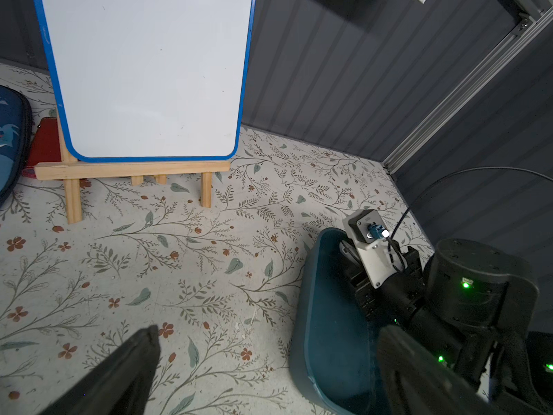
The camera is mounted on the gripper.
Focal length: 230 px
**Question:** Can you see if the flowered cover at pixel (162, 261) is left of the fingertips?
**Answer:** Yes

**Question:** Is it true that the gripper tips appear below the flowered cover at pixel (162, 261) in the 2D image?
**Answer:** Yes.

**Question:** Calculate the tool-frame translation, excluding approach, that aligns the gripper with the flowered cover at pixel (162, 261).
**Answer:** It's 5.6 in left and 4.8 in down in the gripper's frame.

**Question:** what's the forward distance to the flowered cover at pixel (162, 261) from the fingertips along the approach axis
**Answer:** Looks like 7.7 in.

